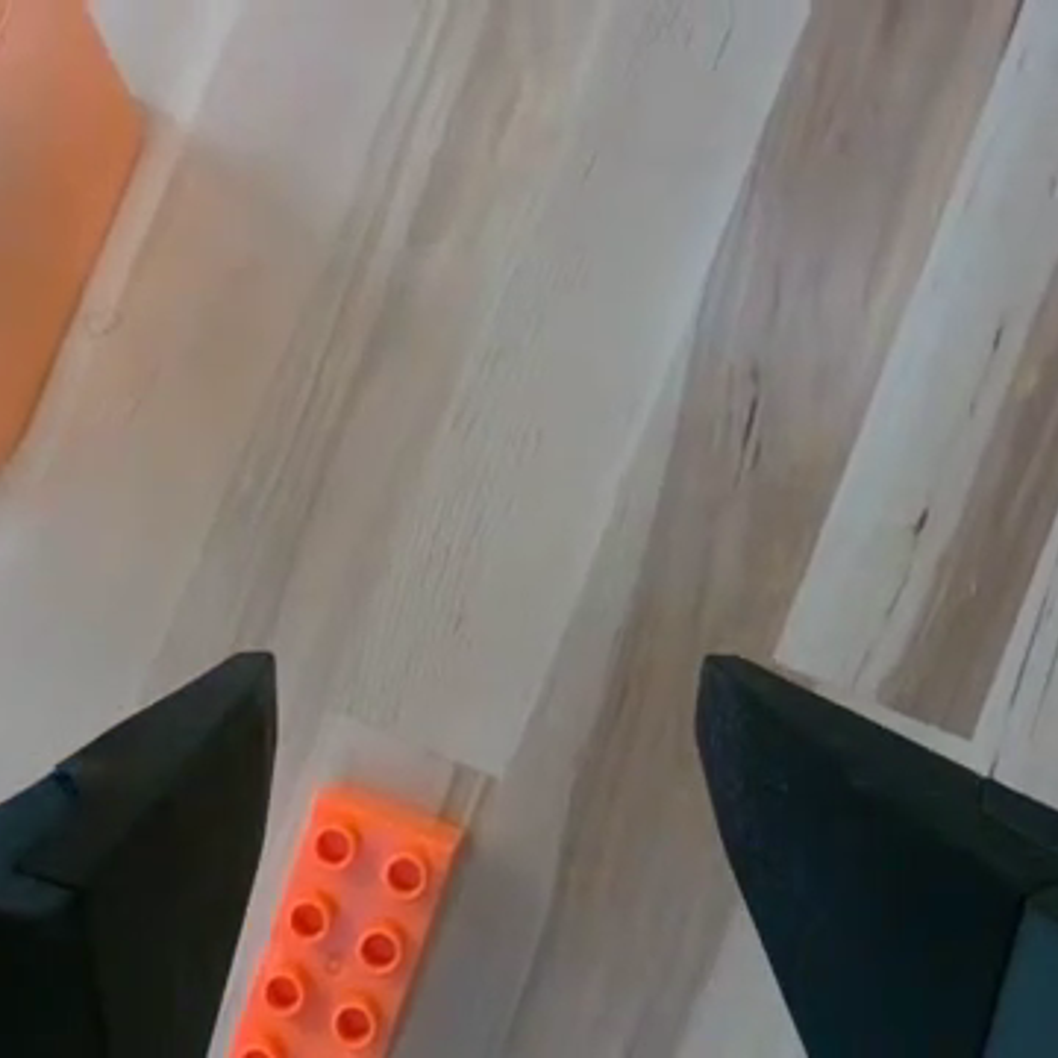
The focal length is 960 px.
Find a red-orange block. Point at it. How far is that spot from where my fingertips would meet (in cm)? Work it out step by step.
Where the fingertips would meet: at (506, 704), depth ~ 11.0 cm
Red-orange block: at (342, 924), depth ~ 20.2 cm
Ahead = object depth - fingertip depth = 20.2 - 11.0 = 9.2 cm
Right of the fingertips ~ -2.6 cm
Down from the fingertips ~ 6.3 cm
Total distance = sqrt(ahead**2 + right**2 + down**2) = sqrt(9.2**2 + (-2.6)**2 + 6.3**2) = 11.4 cm
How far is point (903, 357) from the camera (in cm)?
20.8
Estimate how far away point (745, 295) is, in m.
0.214
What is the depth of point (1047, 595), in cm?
19.9
